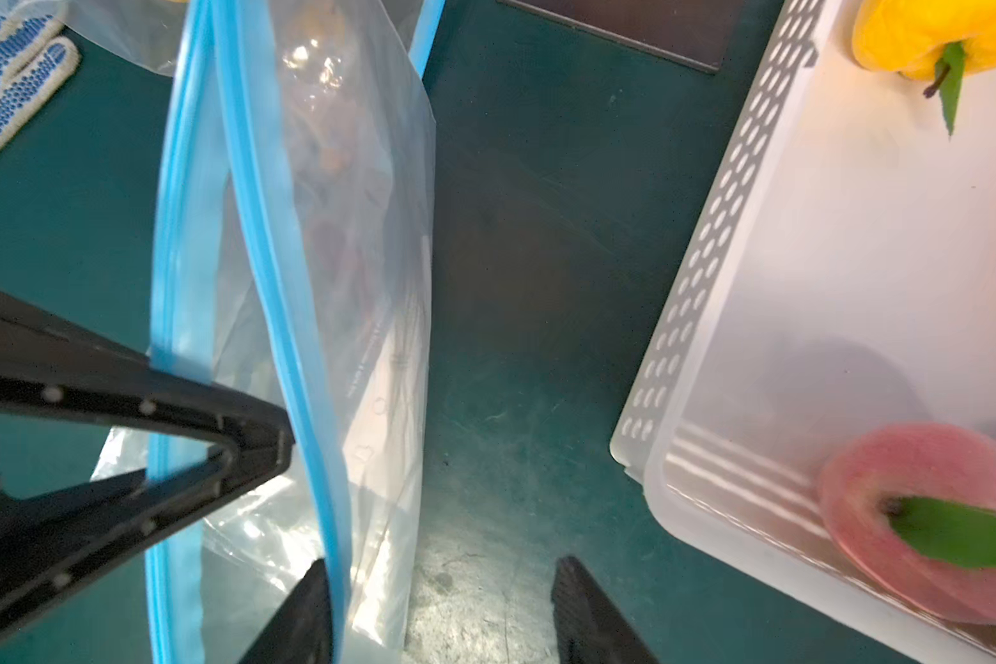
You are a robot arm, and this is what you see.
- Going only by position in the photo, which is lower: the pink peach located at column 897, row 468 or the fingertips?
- The fingertips.
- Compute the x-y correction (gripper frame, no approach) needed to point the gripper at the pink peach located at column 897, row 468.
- Right 206 mm, then down 45 mm.
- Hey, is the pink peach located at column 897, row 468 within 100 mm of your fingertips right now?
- No.
